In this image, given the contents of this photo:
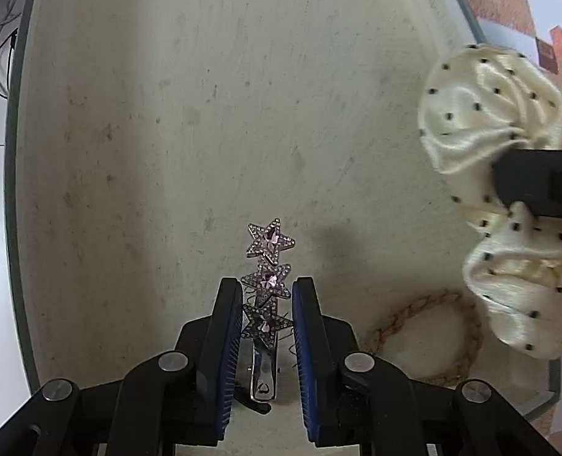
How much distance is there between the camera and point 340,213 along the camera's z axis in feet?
0.522

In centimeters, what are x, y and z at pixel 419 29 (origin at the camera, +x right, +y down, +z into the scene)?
(7.8, -10.8, 18.0)

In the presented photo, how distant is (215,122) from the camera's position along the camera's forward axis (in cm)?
15.8

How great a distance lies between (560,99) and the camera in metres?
0.091

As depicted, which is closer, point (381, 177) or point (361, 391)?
point (361, 391)

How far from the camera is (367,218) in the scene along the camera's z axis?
16.0 cm

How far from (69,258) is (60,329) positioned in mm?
31

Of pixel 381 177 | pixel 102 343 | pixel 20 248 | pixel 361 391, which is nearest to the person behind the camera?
pixel 361 391

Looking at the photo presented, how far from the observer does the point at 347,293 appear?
15.5cm

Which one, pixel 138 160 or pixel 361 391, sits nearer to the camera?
pixel 361 391

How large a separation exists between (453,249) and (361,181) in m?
0.055

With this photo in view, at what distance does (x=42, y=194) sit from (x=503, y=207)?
16.9 centimetres

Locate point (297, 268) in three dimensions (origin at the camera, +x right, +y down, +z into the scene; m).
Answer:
(0.007, 0.017, 0.154)

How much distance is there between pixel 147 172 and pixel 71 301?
64 mm

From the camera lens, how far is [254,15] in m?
0.168

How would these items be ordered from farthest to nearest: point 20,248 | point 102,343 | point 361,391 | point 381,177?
1. point 381,177
2. point 102,343
3. point 20,248
4. point 361,391

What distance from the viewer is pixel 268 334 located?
0.432ft

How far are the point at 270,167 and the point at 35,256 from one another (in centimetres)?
10.3

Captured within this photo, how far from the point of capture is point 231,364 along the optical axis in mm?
89

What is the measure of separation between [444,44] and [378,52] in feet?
0.129

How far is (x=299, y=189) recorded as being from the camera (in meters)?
0.158

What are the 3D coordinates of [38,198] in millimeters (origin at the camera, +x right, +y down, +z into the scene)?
(-98, -10, 132)
